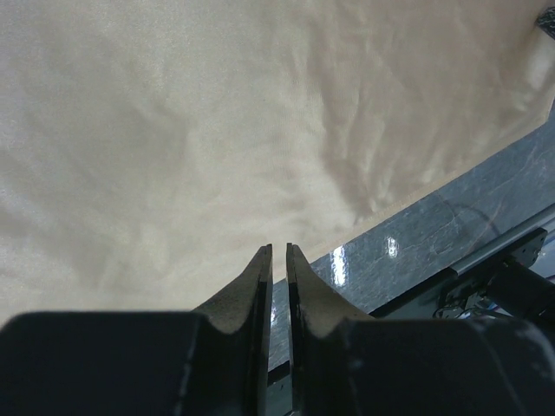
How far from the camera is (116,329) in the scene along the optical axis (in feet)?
0.11

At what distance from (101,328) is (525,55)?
14.35 inches

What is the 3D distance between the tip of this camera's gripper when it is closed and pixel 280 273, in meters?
0.12

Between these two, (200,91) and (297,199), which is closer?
(200,91)

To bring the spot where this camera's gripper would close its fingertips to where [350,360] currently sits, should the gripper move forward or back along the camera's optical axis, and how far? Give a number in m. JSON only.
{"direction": "back", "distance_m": 0.106}

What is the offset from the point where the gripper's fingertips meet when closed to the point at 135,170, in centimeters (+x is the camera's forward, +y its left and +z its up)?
(2.8, 7.5, 3.9)

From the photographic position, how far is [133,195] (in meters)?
0.18

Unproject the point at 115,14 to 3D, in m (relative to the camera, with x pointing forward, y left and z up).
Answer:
(0.142, 0.071, 0.083)

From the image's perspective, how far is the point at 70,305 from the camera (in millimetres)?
195

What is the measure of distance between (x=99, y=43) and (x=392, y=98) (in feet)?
0.59

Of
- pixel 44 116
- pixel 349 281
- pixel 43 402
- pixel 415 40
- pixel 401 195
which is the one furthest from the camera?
pixel 349 281

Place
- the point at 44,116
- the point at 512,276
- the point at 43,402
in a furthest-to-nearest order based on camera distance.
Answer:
the point at 512,276
the point at 44,116
the point at 43,402

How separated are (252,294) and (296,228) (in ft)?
0.53

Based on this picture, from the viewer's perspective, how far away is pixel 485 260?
0.43 meters

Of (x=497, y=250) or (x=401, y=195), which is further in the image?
(x=497, y=250)

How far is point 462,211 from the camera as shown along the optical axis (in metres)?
0.36

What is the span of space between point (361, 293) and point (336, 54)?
22.7 centimetres

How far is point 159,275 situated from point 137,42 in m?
0.13

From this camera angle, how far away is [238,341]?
6.0 centimetres

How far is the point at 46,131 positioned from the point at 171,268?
0.10 metres

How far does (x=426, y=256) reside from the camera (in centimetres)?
36.4

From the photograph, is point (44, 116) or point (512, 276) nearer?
point (44, 116)

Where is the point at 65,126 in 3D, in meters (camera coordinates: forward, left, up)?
(0.153, 0.099, 0.038)

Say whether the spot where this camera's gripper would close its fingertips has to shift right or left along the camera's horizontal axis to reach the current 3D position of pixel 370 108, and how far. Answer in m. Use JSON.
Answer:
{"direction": "right", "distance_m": 0.062}

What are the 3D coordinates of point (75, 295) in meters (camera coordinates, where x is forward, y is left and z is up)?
(0.194, 0.119, -0.050)

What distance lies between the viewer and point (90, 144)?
0.16 meters

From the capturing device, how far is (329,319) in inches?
2.85
